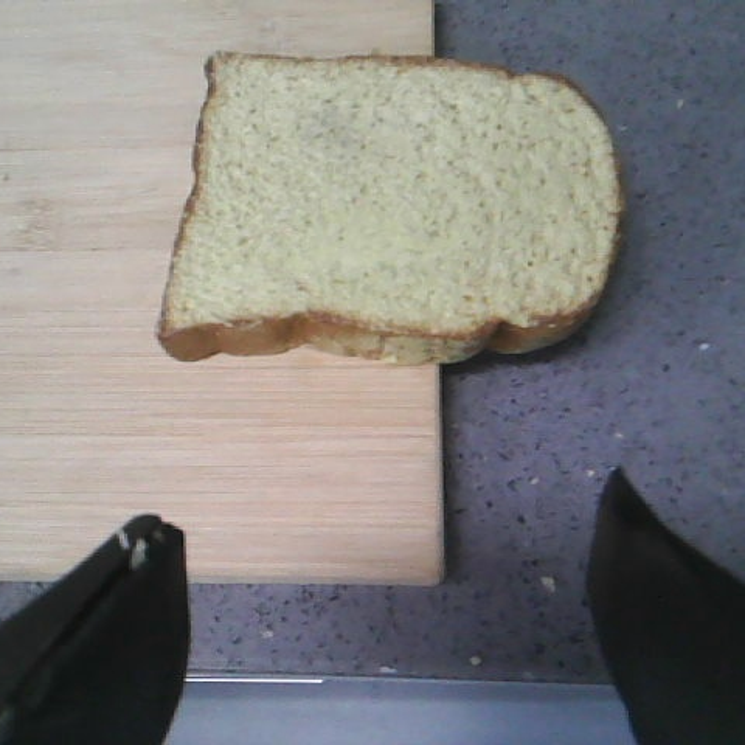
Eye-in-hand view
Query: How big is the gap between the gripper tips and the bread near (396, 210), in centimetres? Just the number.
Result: 15.0
